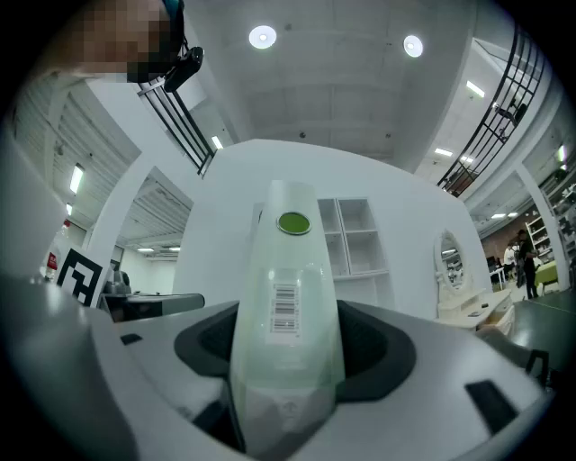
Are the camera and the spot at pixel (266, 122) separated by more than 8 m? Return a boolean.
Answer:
false
